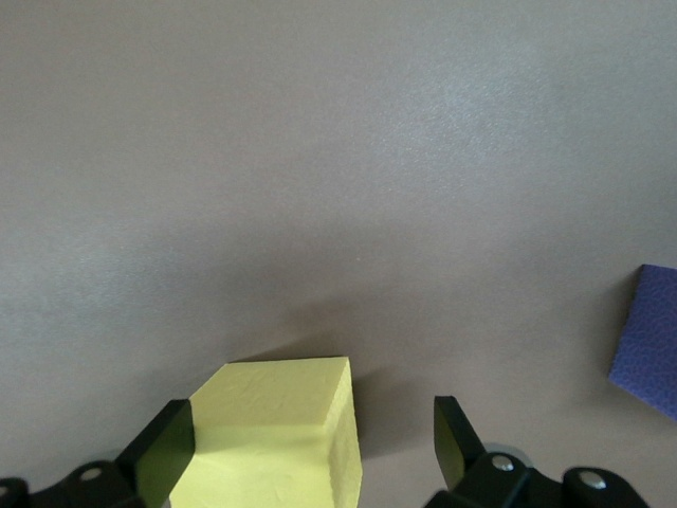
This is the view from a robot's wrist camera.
- depth to the loose yellow block located at (274, 434): 13.8 centimeters
- depth to the point at (396, 275): 19.4 centimeters
- depth to the point at (559, 147): 18.6 centimeters
- depth to the point at (621, 17): 17.9 centimeters
- depth to the point at (125, 19): 18.1 centimeters
- depth to the point at (148, 189): 19.0 centimeters
- camera depth of the point at (498, 214): 19.0 centimeters
